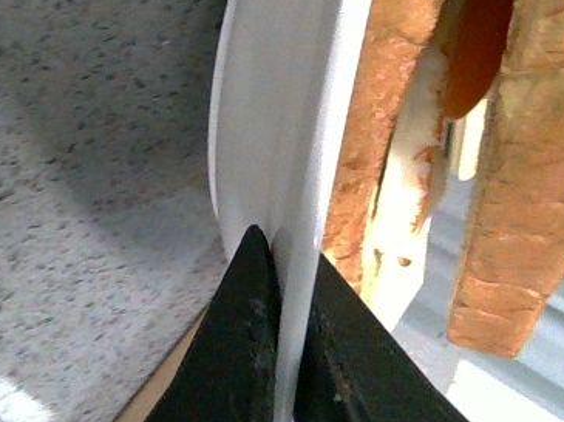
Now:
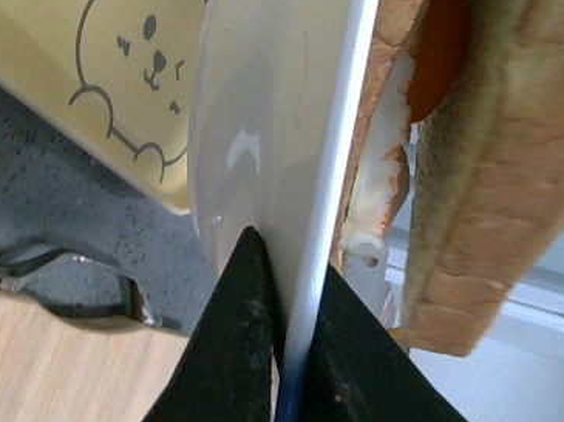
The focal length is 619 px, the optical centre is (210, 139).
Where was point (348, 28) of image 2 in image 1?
moved
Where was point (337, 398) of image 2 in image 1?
on the gripper
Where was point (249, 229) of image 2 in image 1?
on the gripper
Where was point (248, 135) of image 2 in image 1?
moved
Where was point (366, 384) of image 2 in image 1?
on the gripper
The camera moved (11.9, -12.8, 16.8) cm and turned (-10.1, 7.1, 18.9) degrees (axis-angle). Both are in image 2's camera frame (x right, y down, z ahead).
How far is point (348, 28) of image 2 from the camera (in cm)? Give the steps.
Same point in image 1: it moved, so can't triangulate
Depth by eye ≈ 7.2 cm
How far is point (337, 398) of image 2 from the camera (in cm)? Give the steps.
Same point in image 1: it moves with the camera, so can't triangulate
Depth by eye ≈ 6.8 cm
